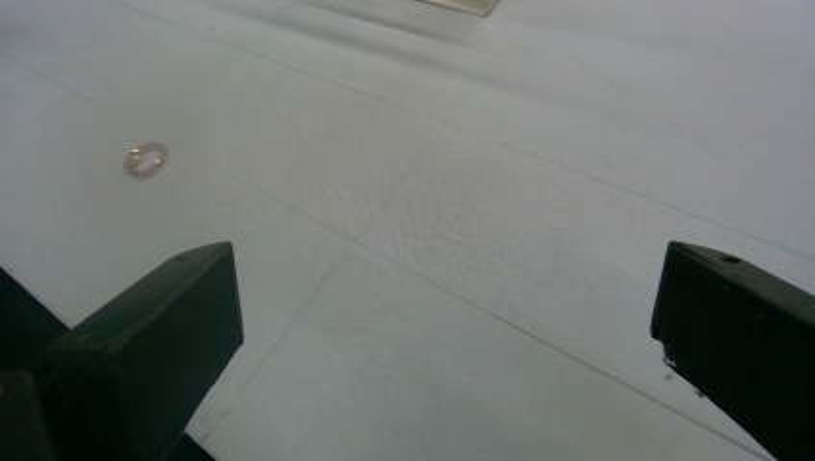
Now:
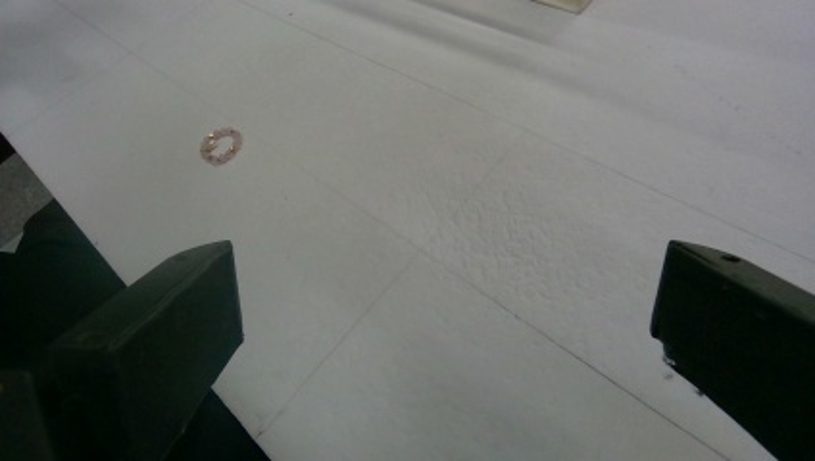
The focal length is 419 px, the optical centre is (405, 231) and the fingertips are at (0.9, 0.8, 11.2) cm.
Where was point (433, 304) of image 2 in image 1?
[370, 290]
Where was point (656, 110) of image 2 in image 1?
[558, 97]
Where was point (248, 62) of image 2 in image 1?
[170, 77]
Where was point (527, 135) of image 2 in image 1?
[447, 127]
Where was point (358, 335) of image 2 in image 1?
[299, 328]
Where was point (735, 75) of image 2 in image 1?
[621, 63]
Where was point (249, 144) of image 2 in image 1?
[176, 156]
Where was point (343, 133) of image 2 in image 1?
[271, 138]
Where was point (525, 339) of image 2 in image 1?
[458, 311]
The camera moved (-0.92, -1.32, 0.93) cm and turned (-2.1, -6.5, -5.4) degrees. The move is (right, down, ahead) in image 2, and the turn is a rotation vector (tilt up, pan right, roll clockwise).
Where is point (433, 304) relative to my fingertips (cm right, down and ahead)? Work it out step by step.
In image 1: (370, 290)
Lens distortion: small
With the camera's turn undone = (370, 290) rotated by (2.1, 6.5, 5.4) degrees = (413, 273)
Parallax in y = 273 − 304 = -31 px
Pixels from centre = 273 − 231 = 42 px
Depth = (focal length × move down − pixels from centre × move ahead) / parallax = (419 × (-1.32) − 42 × 0.93) / (-31) = (-553.08 − 39.06) / (-31) = -592.14 / (-31) = 19.1 cm
Right of the camera = (x − centre x) × depth / focal length = (433 − 405) × 19.1 / 419 = 1.3 cm
Down from the camera = (y − centre y) × depth / focal length = (304 − 231) × 19.1 / 419 = 3.3 cm
Offset = (right, down, depth) − fingertips = (1.3, 3.3, 19.1) − (0.9, 0.8, 11.2) = (0.4, 2.5, 7.9) cm
Would the fingertips close on that exact spot? no
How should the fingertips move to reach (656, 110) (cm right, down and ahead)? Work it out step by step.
In image 1: (558, 97)
Lens distortion: small, but the shift is too small to rely on once the turn is undone
Estimated depth ≈ 22.7 cm
Right of the camera = (x − centre x) × depth / focal length = (656 − 405) × 22.7 / 419 = 13.6 cm
Down from the camera = (y − centre y) × depth / focal length = (110 − 231) × 22.7 / 419 = -6.6 cm
Offset = (right, down, depth) − fingertips = (13.6, -6.6, 22.7) − (0.9, 0.8, 11.2) = (12.7, -7.4, 11.5) cm
Would the fingertips close on that exact spot? no
